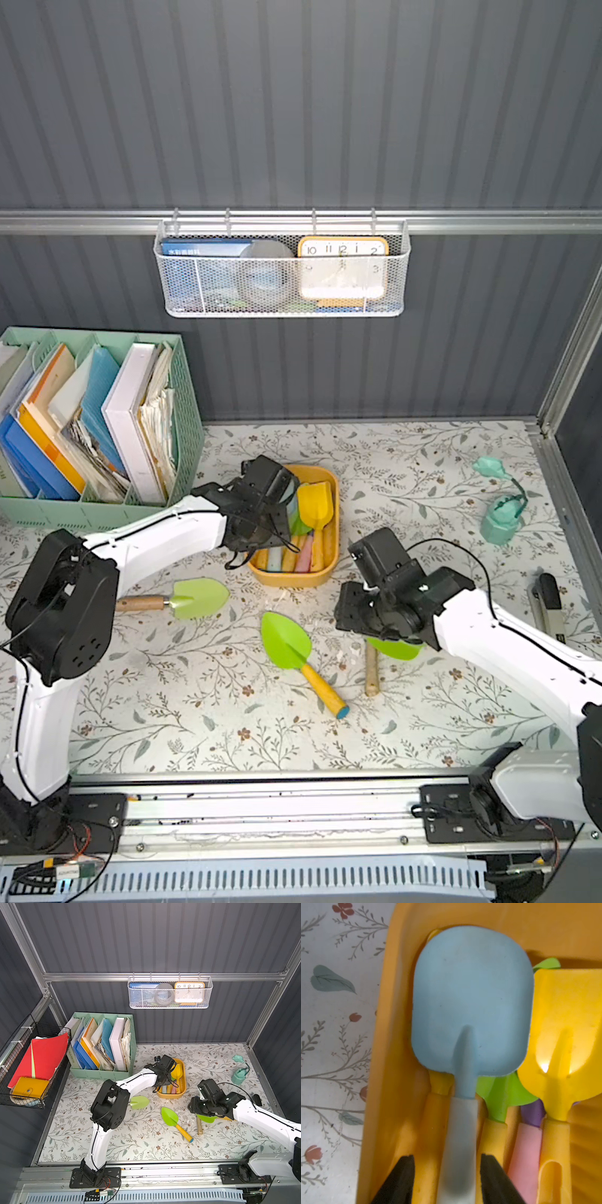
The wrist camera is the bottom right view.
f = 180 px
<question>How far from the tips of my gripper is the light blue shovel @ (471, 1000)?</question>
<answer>89 millimetres</answer>
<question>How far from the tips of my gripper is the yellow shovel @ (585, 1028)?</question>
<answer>125 millimetres</answer>
